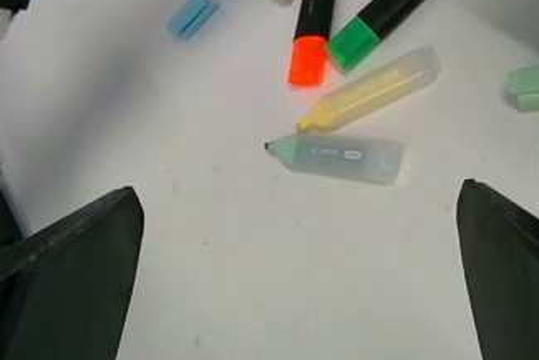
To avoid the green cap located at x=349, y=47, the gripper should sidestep left.
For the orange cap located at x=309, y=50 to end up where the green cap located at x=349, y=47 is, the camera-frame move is 1.1 in to the right, 0.0 in up and 0.8 in back.
